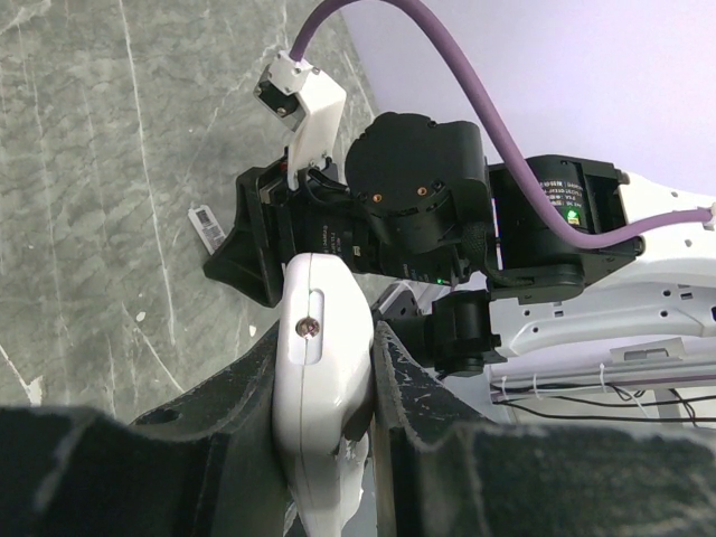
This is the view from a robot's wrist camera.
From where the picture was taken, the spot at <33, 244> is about 29.3 cm away.
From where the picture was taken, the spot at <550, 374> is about 82.1 cm away.
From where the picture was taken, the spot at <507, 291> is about 28.6 cm away.
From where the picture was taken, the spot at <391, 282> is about 64.4 cm away.
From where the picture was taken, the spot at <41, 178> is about 30.6 cm away.
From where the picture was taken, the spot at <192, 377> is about 36.6 cm away.
